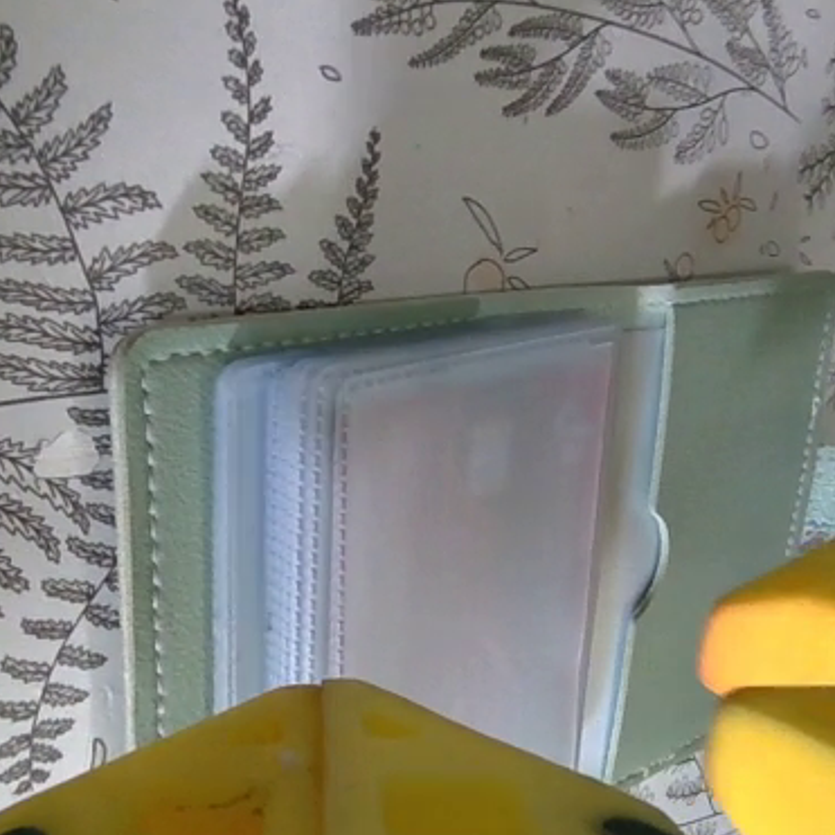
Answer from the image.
The gap between the jaw tips and the green cover located at (752, 336) is about 0.122 meters.
